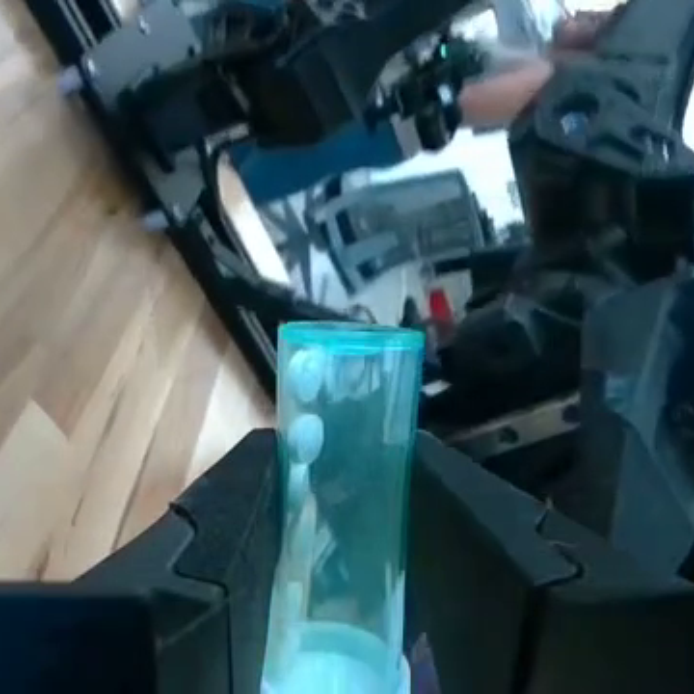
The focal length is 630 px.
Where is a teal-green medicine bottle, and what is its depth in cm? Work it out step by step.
Position in the image: (346, 484)
Endpoints: (282, 506), (408, 512)
Size in the image = √((408 − 282)² + (512 − 506)²) = 126 px
Real size ≈ 1.9 cm
Depth = focal length × real size ÷ size in the image = 630 × 1.9 ÷ 126 = 9.5 cm
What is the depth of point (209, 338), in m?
0.500
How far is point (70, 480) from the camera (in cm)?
32.3
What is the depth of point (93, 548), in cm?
32.7
